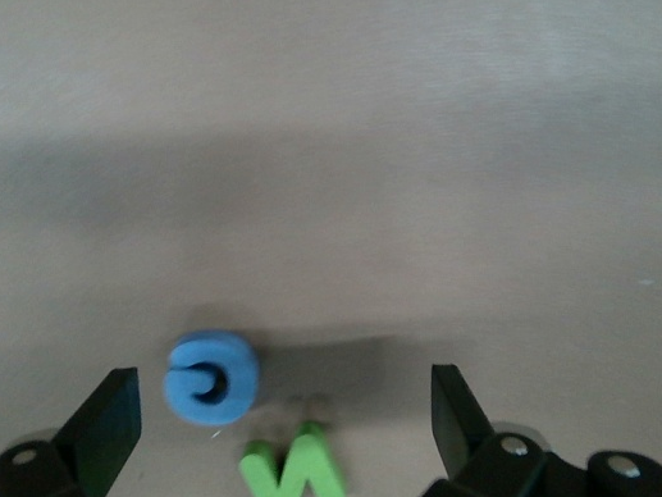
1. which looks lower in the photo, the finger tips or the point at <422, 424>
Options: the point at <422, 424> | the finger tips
the point at <422, 424>
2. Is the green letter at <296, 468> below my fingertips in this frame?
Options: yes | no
yes
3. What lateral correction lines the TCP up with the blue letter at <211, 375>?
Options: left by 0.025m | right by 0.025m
left by 0.025m
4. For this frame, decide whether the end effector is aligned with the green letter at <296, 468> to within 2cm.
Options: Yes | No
No
